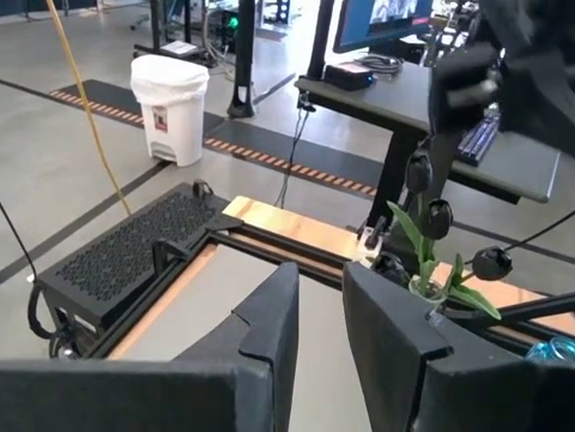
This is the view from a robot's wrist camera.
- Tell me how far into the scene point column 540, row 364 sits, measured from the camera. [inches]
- 1.4 inches
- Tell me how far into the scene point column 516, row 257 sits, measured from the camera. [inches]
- 88.5 inches
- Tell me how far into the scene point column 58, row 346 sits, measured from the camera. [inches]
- 43.2 inches
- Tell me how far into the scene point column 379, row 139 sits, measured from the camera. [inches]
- 129.8 inches
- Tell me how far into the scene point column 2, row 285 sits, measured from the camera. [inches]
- 64.6 inches
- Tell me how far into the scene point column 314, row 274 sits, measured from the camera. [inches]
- 28.6 inches
